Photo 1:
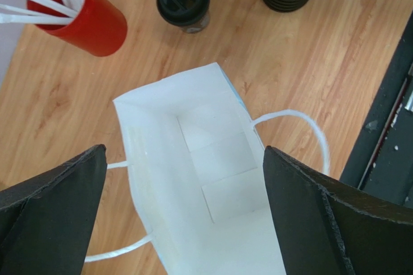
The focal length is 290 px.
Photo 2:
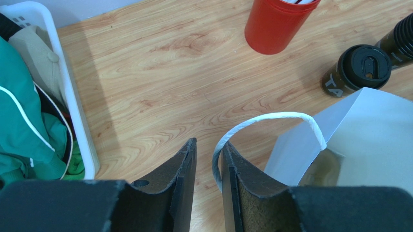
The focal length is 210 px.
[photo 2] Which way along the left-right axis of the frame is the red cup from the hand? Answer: right
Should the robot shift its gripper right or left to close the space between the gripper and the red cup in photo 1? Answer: left
